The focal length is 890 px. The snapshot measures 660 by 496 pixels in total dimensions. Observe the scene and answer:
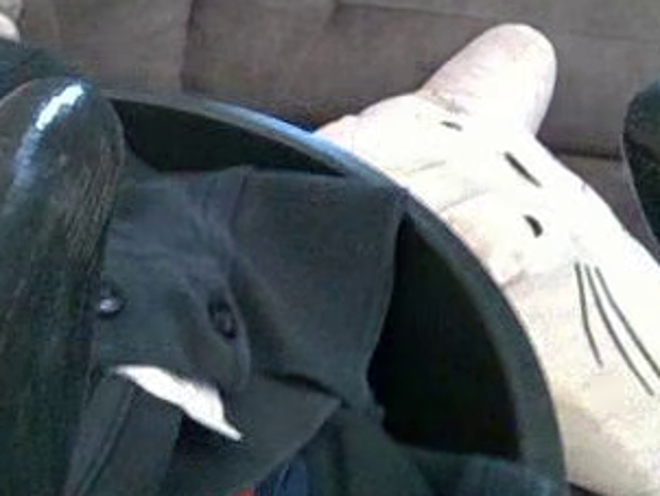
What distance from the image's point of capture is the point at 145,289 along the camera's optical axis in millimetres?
228

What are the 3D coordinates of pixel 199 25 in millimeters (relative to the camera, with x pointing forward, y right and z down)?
(944, -142, -243)

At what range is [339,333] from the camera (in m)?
0.270

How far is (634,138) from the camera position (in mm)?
102

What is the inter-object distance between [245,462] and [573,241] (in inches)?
17.58

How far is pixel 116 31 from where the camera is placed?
937 millimetres

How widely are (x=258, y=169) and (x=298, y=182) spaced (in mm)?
32

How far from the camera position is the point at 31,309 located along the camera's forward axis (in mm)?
67

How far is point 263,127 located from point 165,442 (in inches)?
6.56

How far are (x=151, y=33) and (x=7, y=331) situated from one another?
0.928 meters

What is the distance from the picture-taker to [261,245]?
283mm

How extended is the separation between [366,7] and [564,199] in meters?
0.361

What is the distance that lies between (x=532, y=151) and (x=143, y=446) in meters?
0.568

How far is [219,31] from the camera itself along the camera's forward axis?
94.0cm

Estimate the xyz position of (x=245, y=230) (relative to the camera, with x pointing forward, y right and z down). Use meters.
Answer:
(0.285, -0.027, -0.006)

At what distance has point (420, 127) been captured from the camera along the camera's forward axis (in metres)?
0.722

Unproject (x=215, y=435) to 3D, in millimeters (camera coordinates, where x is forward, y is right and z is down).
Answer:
(221, -28, 46)

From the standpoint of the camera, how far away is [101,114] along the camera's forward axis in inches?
3.58
